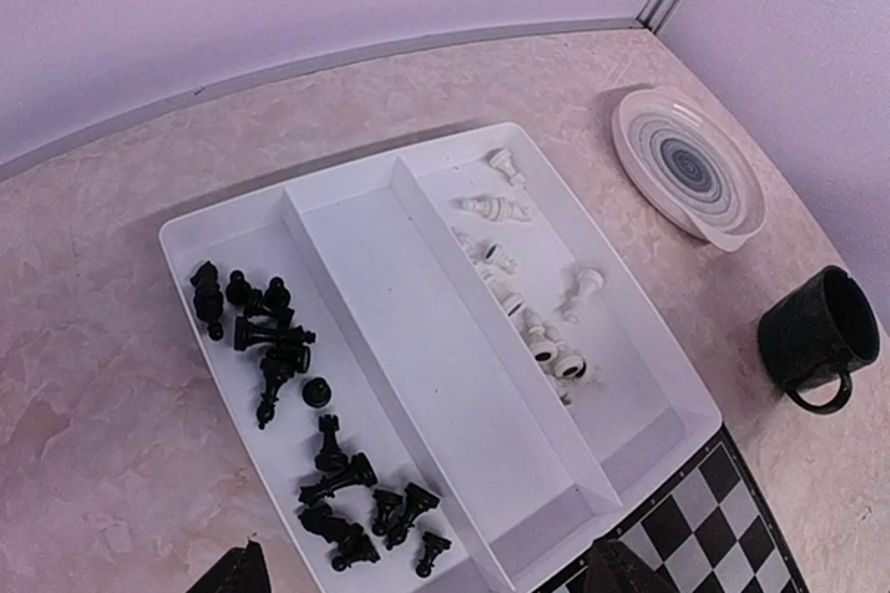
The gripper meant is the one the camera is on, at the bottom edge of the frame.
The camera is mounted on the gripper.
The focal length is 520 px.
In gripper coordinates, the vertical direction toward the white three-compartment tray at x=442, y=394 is down.
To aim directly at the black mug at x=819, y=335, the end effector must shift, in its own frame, down.
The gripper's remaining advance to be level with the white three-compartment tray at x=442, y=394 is 18.8cm.
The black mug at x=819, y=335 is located 38.3cm from the end effector's fingertips.
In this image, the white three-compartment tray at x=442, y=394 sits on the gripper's right.
